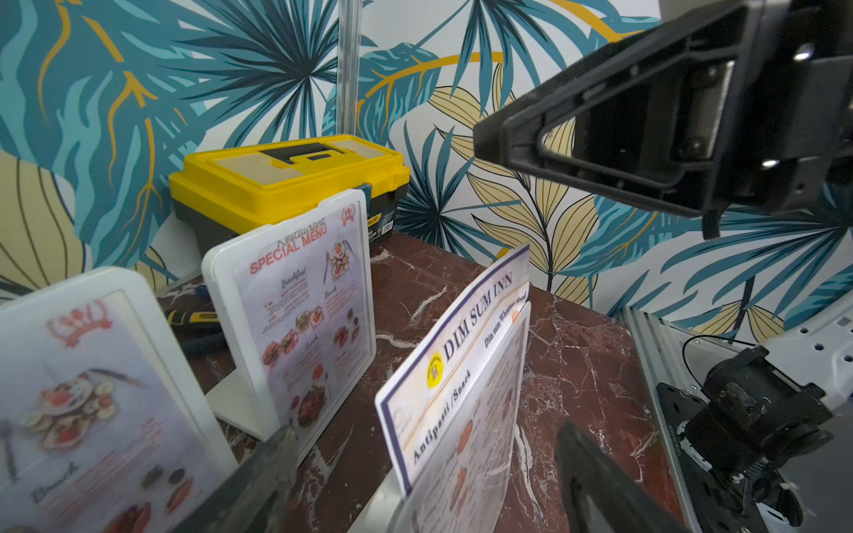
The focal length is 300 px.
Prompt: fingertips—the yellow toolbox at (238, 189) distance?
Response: 13.9 inches.

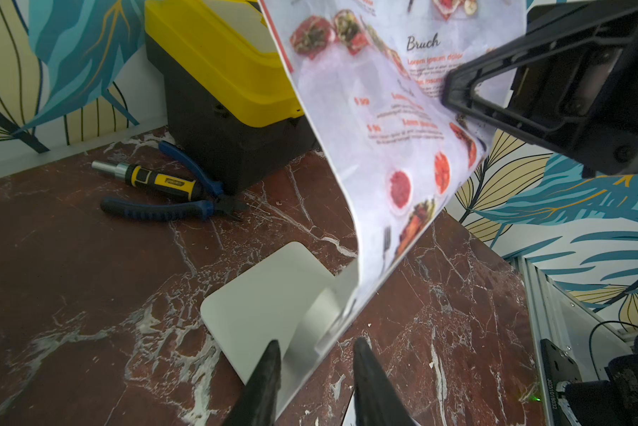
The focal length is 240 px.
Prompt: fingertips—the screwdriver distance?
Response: 11.6 inches.

